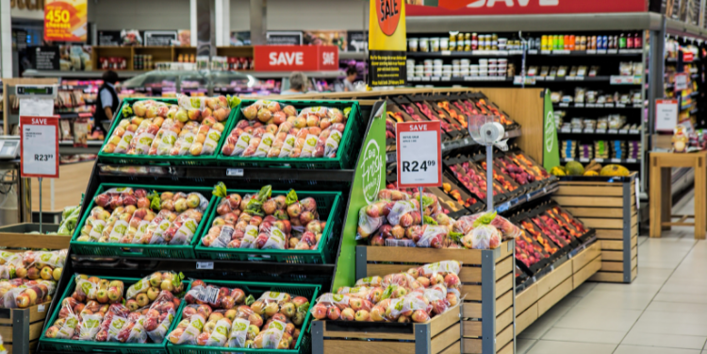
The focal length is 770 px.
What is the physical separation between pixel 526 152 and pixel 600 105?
2.81 m

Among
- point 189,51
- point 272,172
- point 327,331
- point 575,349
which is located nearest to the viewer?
point 327,331

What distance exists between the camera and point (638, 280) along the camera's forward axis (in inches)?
268

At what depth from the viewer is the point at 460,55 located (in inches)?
397

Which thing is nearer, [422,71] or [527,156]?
[527,156]

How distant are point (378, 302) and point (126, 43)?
531 inches

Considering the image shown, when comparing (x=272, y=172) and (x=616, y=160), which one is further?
(x=616, y=160)

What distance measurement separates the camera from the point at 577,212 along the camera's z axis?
6.78 meters

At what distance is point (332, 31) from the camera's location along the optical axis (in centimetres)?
2089

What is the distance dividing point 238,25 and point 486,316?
65.4ft

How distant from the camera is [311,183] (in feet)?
12.3

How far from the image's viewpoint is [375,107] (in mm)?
3936

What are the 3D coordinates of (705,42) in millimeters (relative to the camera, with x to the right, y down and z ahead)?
(6872, -2631, 15008)

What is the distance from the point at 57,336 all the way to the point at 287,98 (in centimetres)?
178

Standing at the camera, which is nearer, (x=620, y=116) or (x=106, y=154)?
(x=106, y=154)

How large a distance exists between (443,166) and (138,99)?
227 centimetres

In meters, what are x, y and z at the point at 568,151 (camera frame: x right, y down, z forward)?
(2.71, -0.32, 9.67)

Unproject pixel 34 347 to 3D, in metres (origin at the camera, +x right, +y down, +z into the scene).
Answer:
(-1.45, 0.78, 3.50)

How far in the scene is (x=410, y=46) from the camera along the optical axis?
10.3 meters

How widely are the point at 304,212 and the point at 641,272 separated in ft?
15.1

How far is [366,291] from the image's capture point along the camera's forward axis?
135 inches

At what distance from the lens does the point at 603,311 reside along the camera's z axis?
5781 mm

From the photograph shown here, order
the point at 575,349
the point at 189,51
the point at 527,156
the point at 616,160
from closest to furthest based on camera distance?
1. the point at 575,349
2. the point at 527,156
3. the point at 616,160
4. the point at 189,51
